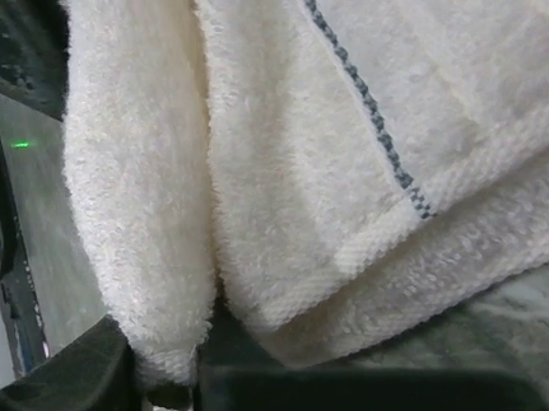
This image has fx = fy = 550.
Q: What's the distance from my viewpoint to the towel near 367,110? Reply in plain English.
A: About 9.5 cm from the camera.
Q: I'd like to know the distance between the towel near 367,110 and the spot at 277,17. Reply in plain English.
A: That's roughly 3.1 cm.
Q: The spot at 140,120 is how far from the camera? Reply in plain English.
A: Roughly 11.1 cm from the viewpoint.
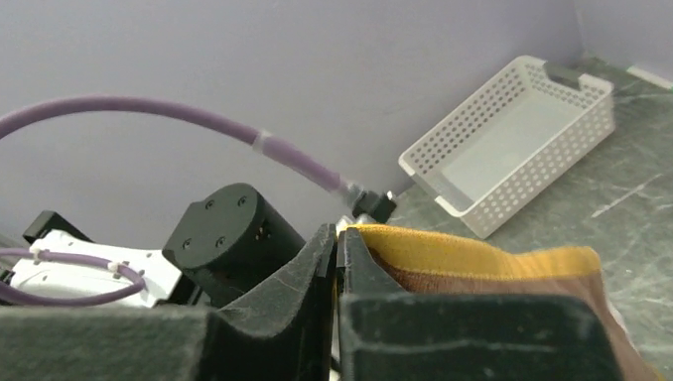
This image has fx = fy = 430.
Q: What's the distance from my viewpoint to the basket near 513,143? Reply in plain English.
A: About 74.1 cm from the camera.
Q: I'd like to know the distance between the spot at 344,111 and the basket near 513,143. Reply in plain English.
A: That's roughly 30.2 cm.
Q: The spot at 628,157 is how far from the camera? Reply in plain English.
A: Roughly 59.8 cm from the viewpoint.
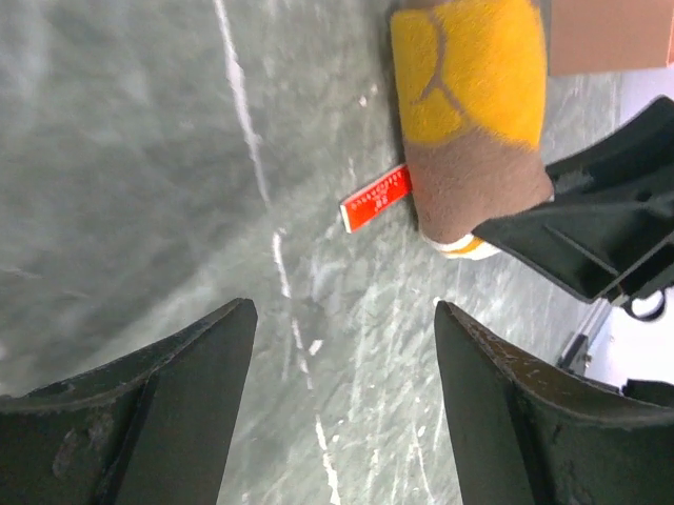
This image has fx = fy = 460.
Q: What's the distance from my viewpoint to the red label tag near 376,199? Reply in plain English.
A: About 23.9 cm from the camera.
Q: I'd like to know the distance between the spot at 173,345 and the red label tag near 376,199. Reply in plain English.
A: That's roughly 15.6 cm.
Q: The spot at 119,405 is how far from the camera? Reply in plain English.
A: Roughly 7.1 cm from the viewpoint.
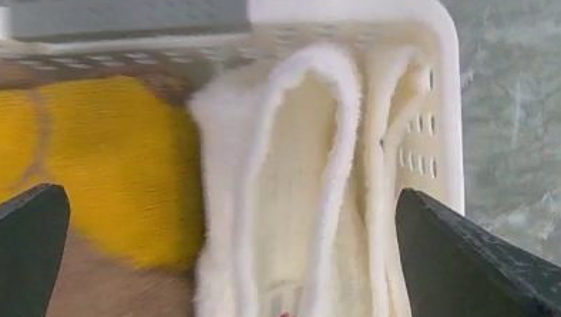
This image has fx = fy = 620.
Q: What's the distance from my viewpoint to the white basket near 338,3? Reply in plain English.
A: About 19.2 cm from the camera.
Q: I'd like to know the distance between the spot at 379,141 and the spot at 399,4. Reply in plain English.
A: That's roughly 4.8 cm.
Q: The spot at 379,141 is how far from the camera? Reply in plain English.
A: Roughly 21.4 cm from the viewpoint.
